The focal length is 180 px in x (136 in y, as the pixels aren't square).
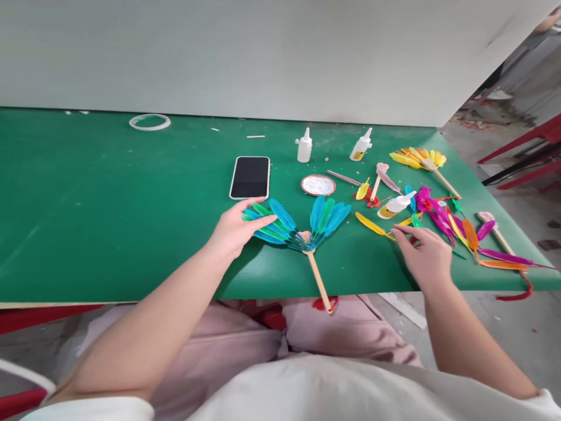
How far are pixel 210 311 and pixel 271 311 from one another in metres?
0.192

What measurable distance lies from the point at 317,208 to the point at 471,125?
263.9 cm

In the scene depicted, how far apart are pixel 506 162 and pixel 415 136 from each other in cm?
184.5

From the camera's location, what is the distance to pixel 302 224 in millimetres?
338

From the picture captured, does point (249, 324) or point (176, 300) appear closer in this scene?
point (176, 300)

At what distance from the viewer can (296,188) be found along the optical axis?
0.390 meters

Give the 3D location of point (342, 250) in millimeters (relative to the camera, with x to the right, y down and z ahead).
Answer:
(108, 91, 305)

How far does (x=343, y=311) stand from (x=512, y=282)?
0.301 metres

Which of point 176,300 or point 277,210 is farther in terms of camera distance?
point 277,210

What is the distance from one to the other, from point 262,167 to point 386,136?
38.7cm

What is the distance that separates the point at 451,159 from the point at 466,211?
21.4 centimetres

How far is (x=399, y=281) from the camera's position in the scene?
275 millimetres

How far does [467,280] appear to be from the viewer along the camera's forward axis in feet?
0.921

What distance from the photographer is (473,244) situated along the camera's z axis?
29.6 centimetres

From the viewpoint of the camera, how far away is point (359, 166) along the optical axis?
42.9 cm

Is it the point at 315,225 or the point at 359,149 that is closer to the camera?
the point at 315,225

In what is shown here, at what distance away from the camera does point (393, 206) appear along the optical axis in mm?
291

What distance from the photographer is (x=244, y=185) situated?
0.390 meters

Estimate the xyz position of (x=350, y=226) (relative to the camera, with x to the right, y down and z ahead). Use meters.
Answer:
(0.132, 0.040, 0.332)

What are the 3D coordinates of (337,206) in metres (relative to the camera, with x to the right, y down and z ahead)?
(0.104, -0.008, 0.322)

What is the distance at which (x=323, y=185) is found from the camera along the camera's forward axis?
0.389 m
